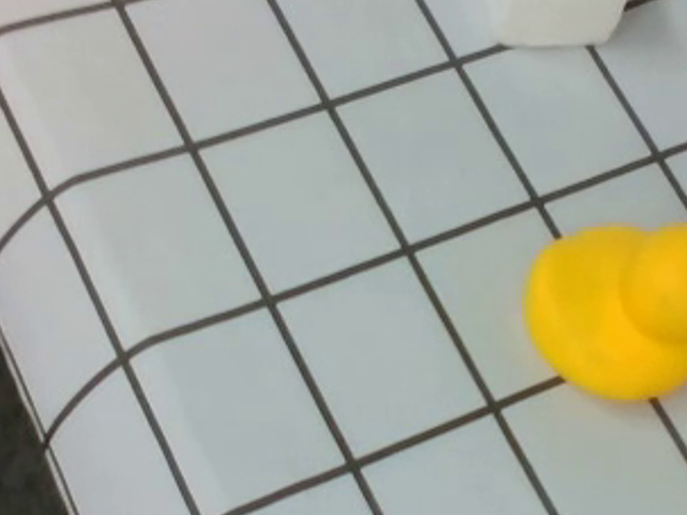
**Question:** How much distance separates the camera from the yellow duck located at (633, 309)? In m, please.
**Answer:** 0.344 metres from the camera.

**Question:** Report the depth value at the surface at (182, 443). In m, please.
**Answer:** The depth is 0.346 metres.

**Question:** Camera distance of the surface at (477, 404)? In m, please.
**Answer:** 0.358 metres.

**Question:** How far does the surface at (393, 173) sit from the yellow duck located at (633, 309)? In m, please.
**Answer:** Best guess: 0.081 metres.

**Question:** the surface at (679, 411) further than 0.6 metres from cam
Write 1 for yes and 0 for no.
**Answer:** 0

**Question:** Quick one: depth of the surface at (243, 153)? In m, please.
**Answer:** I'd estimate 0.383 metres.

